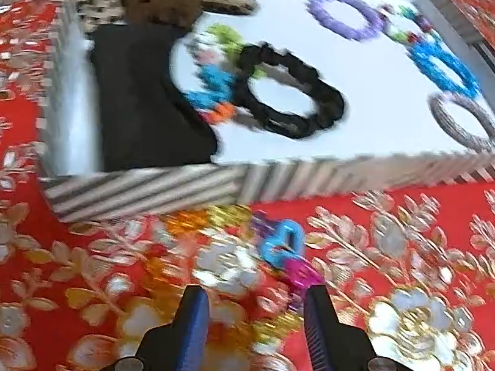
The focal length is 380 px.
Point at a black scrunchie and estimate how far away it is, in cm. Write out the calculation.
Location: (330, 104)
Endpoints: (237, 65), (332, 125)
Size in the image = √((332 − 237)² + (125 − 65)²) = 112 px
Actual size ≈ 6.2 cm
Depth = focal length × actual size / size in the image = 380 × 6.2 / 112 = 21.0 cm
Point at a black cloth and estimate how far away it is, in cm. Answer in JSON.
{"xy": [146, 121], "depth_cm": 14.8}
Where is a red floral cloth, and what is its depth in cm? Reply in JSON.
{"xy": [448, 297], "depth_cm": 17.5}
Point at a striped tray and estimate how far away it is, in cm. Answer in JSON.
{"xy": [79, 193], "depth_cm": 13.3}
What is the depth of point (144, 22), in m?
0.185
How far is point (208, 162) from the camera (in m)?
0.156
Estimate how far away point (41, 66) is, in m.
0.196
